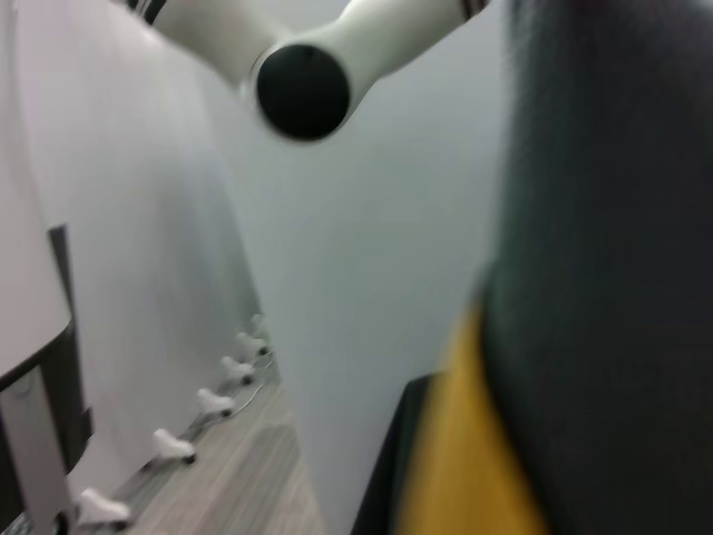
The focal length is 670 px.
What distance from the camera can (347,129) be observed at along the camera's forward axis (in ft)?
2.532

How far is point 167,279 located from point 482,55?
9.205ft

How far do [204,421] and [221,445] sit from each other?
370mm

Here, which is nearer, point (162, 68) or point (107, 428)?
point (107, 428)

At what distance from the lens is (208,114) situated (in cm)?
79.0

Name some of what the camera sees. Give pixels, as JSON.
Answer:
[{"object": "towel", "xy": [607, 280]}]

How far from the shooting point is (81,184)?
9.177 feet

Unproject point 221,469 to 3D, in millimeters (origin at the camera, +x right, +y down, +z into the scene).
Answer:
(-578, 812, 2747)

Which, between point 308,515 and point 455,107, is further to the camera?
point 308,515

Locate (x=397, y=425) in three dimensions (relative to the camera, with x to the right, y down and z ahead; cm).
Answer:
(3.9, 18.3, 79.2)

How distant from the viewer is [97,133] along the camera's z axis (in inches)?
115.17

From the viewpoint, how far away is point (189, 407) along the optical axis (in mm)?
3371

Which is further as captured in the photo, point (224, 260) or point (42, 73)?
point (224, 260)

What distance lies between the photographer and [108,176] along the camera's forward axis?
2.955 metres

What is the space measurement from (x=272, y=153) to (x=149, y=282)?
8.287 ft

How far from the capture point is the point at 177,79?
3.658 meters

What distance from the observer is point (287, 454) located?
9.136 ft

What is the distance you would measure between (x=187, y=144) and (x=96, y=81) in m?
0.740
